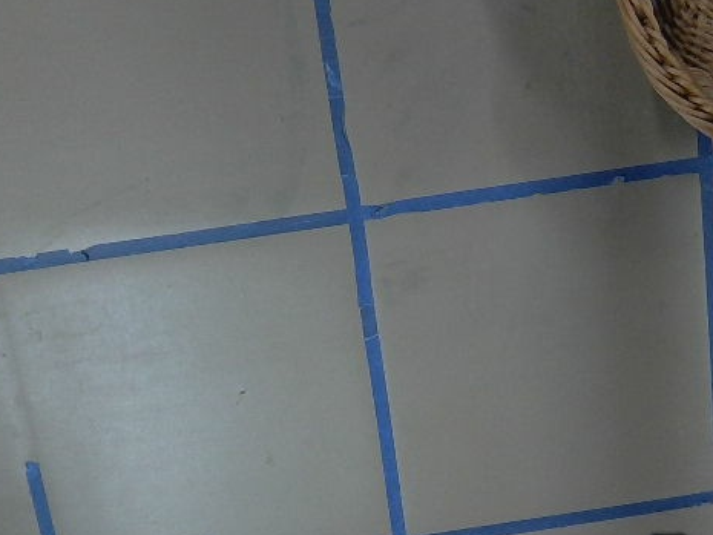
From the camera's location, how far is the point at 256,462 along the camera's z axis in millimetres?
493

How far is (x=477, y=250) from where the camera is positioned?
1.560ft

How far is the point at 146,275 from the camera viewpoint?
475 millimetres

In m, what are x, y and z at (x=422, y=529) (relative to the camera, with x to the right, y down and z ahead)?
(0.047, 0.187, 0.501)

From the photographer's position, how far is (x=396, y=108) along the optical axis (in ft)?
1.52

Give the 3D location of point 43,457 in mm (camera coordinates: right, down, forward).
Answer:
(-215, 131, 491)

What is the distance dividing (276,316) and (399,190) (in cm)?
11.7

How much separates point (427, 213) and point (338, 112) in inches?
3.42

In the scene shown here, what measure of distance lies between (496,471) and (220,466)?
0.19 meters

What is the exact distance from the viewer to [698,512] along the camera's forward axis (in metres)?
0.50

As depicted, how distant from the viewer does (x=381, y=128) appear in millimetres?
465

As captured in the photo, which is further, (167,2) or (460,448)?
(460,448)

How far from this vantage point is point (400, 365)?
485 mm

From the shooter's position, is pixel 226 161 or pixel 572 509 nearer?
pixel 226 161

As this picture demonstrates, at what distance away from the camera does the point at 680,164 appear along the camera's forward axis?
0.47 meters

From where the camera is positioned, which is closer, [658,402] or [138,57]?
[138,57]

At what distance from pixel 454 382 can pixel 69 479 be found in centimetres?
27.5

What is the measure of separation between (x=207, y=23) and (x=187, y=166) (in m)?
0.09

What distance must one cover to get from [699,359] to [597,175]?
5.87 inches

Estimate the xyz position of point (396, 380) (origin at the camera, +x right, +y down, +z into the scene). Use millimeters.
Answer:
(27, 78, 487)

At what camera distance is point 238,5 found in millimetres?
454
